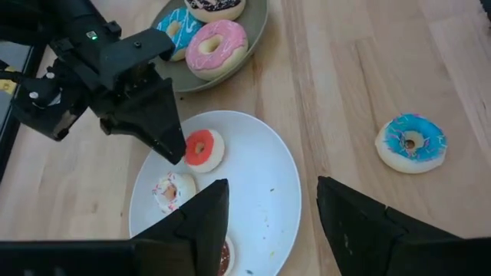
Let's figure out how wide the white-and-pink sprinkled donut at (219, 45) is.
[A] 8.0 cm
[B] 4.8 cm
A
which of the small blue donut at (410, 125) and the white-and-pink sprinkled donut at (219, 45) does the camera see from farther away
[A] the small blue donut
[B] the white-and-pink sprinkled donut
B
